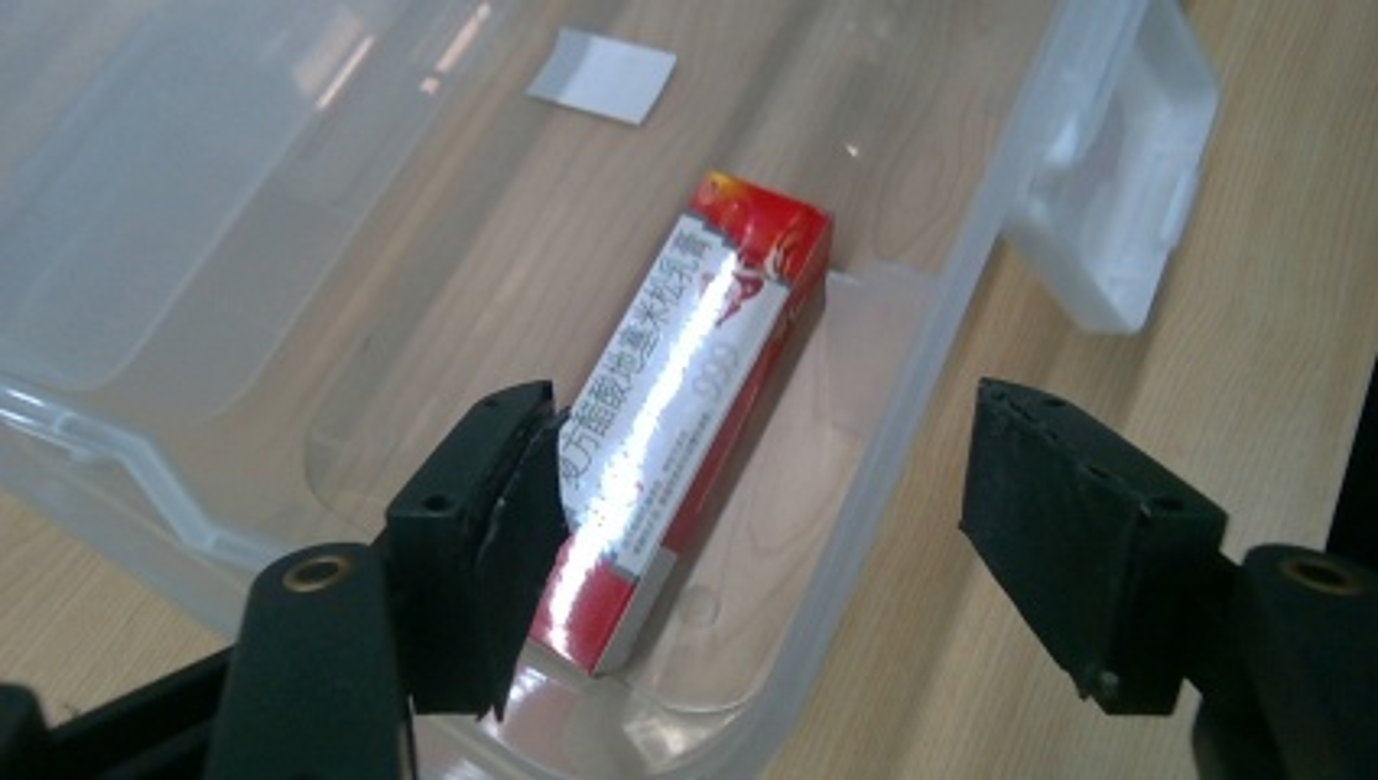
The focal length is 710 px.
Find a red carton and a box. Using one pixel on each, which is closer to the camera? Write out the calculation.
Red carton: pixel (667, 398), depth: about 19.6 cm
Box: pixel (333, 238), depth: about 26.9 cm
Comparison: 19.6 < 26.9
Closer: red carton
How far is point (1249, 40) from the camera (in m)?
0.236
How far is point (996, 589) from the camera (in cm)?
19.2
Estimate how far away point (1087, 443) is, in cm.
8.0
